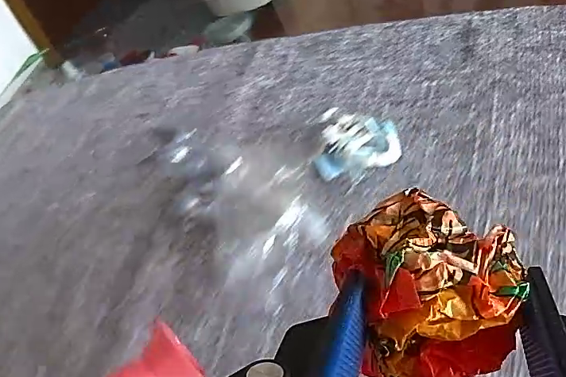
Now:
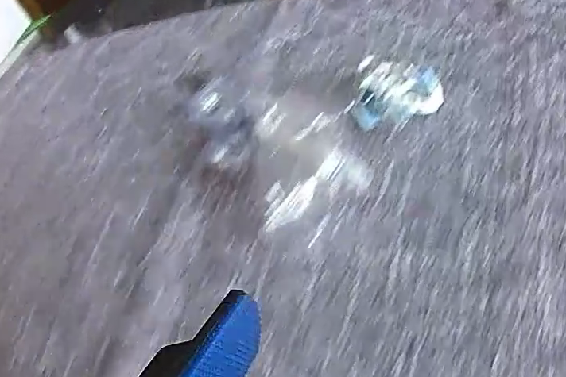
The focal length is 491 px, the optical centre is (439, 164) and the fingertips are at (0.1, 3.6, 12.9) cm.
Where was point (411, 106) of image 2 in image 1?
[368, 159]
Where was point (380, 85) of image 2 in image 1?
[341, 137]
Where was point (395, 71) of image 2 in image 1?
[357, 122]
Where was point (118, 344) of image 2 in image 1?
out of view
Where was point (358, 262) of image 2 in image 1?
[314, 313]
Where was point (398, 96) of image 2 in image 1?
[357, 148]
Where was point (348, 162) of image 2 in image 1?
[308, 214]
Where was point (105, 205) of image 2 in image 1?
[89, 247]
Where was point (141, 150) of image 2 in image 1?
[124, 194]
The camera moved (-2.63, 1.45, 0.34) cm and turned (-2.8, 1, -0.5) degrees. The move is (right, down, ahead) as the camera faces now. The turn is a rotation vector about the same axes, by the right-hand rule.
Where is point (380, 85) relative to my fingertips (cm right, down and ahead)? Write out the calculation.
Same point in image 1: (341, 137)
Lens distortion: small
Corrected for the turn = (341, 137) rotated by (2.8, -1, 0.5) degrees = (332, 112)
Parallax in x = 332 - 380 = -48 px
Pixels from centre = 332 - 439 = -107 px
Depth = (focal length · move right - pixels from centre · move ahead) / parallax = (491 · (-2.63) - (-107) · 0.34) / (-48) = (-1291.33 - (-36.38)) / (-48) = -1254.95 / (-48) = 26.1 cm
Right of the camera = (x - centre x) · depth / focal length = (380 - 439) · 26.1 / 491 = -3.1 cm
Down from the camera = (y - centre y) · depth / focal length = (85 - 164) · 26.1 / 491 = -4.2 cm
From the fingertips = (right, down, depth) - fingertips = (-3.1, -4.2, 26.1) - (0.1, 3.6, 12.9) = (-3.2, -7.8, 13.2) cm
Between the fingers? no
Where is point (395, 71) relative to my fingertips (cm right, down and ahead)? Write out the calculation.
Same point in image 1: (357, 122)
Lens distortion: small
Corrected for the turn = (357, 122) rotated by (2.8, -1, 0.5) degrees = (348, 97)
Parallax in x = 348 - 395 = -47 px
Pixels from centre = 348 - 439 = -91 px
Depth = (focal length · move right - pixels from centre · move ahead) / parallax = (491 · (-2.63) - (-91) · 0.34) / (-47) = (-1291.33 - (-30.94)) / (-47) = -1260.39 / (-47) = 26.8 cm
Right of the camera = (x - centre x) · depth / focal length = (395 - 439) · 26.8 / 491 = -2.4 cm
Down from the camera = (y - centre y) · depth / focal length = (71 - 164) · 26.8 / 491 = -5.1 cm
From the fingertips = (right, down, depth) - fingertips = (-2.4, -5.1, 26.8) - (0.1, 3.6, 12.9) = (-2.5, -8.7, 13.9) cm
Between the fingers? no
